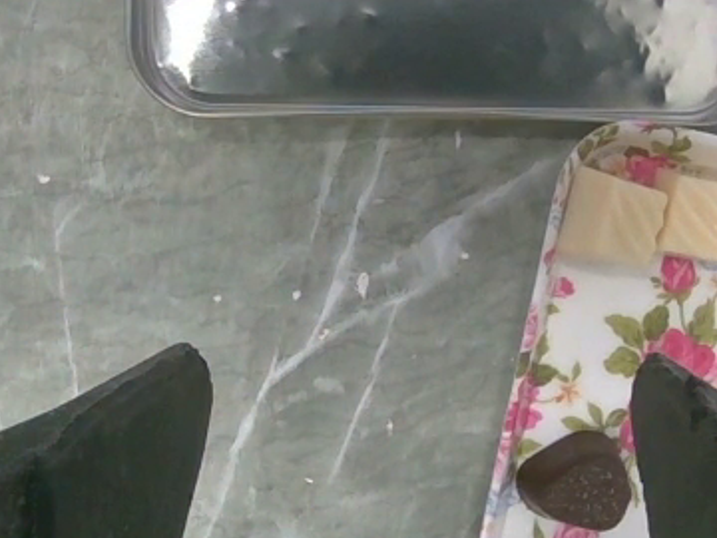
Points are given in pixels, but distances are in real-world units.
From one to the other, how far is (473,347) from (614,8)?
0.112 m

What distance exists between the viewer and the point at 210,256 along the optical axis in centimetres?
26.0

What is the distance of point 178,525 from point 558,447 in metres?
0.155

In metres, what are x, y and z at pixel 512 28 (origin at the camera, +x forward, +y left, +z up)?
(0.252, -0.046, 0.071)

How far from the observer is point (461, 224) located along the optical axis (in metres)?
0.261

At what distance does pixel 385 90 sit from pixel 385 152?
0.060 feet

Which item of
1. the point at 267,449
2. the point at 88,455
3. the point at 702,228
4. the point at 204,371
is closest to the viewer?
the point at 88,455

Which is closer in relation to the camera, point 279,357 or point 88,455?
point 88,455

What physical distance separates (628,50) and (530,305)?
83mm

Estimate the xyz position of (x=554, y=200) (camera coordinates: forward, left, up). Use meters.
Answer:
(0.253, -0.059, 0.021)

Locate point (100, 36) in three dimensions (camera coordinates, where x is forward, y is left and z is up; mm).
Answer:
(251, 72, 66)

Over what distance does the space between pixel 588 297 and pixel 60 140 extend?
16.2 cm

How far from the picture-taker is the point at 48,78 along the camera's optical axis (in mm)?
252

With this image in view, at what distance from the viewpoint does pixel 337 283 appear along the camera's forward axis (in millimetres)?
262

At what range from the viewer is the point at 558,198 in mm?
250

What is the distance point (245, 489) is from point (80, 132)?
11.6 centimetres

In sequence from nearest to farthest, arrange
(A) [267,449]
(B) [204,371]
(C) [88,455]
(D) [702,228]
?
(C) [88,455] < (B) [204,371] < (D) [702,228] < (A) [267,449]

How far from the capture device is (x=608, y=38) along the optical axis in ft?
0.830

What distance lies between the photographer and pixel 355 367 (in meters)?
0.265

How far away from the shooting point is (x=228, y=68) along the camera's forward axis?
0.251 metres

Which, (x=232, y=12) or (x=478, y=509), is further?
(x=478, y=509)

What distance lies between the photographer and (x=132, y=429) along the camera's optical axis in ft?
0.386
